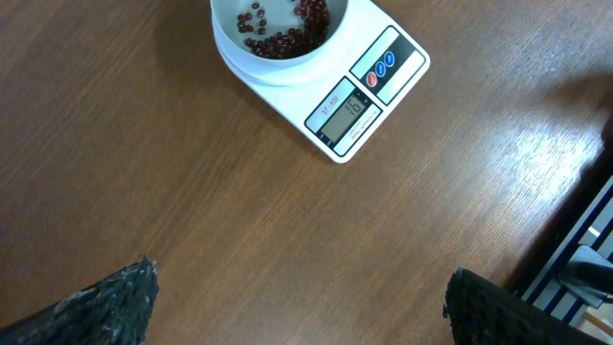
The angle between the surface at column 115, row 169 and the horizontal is 0°.
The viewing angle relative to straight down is 3°.
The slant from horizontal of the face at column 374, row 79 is 7°.
